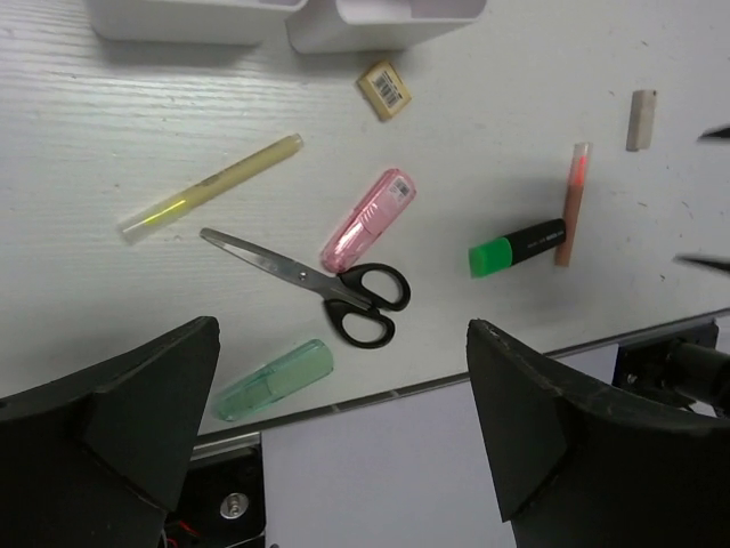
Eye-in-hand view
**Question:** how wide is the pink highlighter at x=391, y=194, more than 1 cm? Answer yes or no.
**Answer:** yes

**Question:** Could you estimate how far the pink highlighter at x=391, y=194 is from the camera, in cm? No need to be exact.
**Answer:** 32 cm

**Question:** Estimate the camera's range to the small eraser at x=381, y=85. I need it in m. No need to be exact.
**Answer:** 0.29 m

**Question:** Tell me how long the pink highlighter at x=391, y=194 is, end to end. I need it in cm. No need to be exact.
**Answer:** 9 cm

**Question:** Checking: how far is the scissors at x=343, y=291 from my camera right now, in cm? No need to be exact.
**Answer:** 32 cm

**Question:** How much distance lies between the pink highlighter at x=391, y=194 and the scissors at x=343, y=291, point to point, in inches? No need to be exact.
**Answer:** 3 in

